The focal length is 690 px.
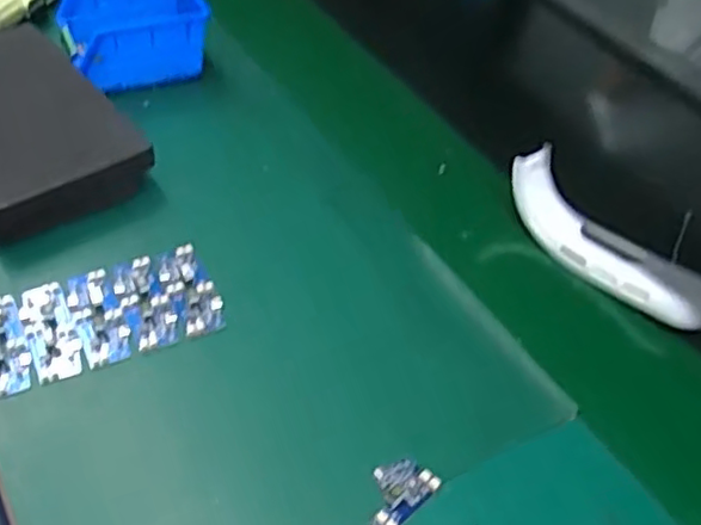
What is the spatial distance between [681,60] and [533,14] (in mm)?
406

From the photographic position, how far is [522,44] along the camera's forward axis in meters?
2.271

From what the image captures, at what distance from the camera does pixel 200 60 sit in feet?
2.432

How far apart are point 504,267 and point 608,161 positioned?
5.366 feet

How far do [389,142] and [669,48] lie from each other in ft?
4.802

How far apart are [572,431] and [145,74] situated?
52.4 cm

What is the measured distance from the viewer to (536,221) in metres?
0.650

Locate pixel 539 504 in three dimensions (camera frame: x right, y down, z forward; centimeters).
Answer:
(12.2, 16.3, 46.8)

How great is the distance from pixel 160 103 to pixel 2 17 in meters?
0.215

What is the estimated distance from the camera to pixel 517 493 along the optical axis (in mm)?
471

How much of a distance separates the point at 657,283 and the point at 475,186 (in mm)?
187

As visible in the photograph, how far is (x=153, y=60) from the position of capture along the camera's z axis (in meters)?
0.712

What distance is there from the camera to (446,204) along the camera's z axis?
72.5cm

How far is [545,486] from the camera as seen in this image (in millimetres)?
479

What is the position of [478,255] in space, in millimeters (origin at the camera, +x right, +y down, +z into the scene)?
(118, 0, 723)

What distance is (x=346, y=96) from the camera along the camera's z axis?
763mm

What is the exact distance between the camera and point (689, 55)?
6.476ft

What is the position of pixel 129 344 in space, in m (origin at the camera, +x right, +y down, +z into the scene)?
(-0.169, 0.062, 0.502)
